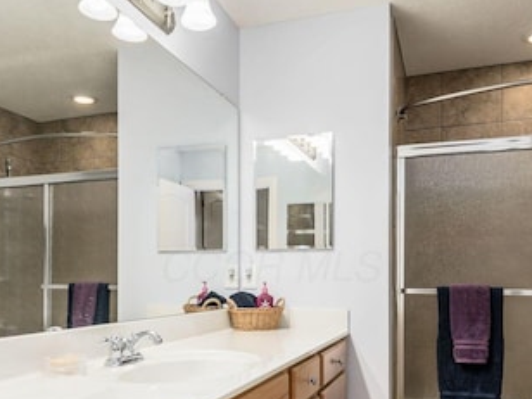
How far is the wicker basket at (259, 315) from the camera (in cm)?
227.5
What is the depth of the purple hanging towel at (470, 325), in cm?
239.5
